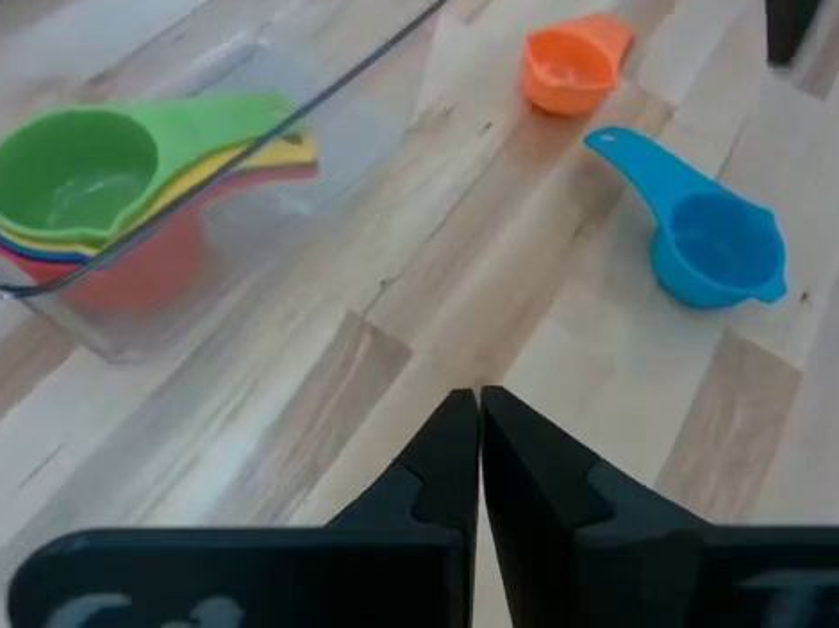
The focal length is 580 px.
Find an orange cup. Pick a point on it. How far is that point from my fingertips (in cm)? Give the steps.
Where the fingertips would meet: at (477, 413), depth ≈ 11.0 cm
Orange cup: at (573, 54), depth ≈ 37.9 cm
Forward = object depth - fingertip depth = 37.9 - 11.0 = 26.9 cm
Right of the fingertips ≈ 8.9 cm
Down from the fingertips ≈ -18.9 cm
Distance = sqrt(forward^2 + right^2 + down^2) = sqrt(26.9^2 + 8.9^2 + (-18.9)^2) = 34.1 cm
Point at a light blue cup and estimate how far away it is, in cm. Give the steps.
Location: (716, 238)
Opposite edges: (653, 269), (707, 179)
Size in the image = sqrt((707 - 653)^2 + (269 - 179)^2) = 105 px
Physical size ≈ 5.8 cm
Distance from the camera = focal length * physical size / size in the image = 580 * 5.8 / 105 = 32.0 cm
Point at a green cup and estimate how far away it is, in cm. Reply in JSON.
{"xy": [74, 173], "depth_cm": 27.2}
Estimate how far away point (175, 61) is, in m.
0.364
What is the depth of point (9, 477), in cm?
24.5
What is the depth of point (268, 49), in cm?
37.9
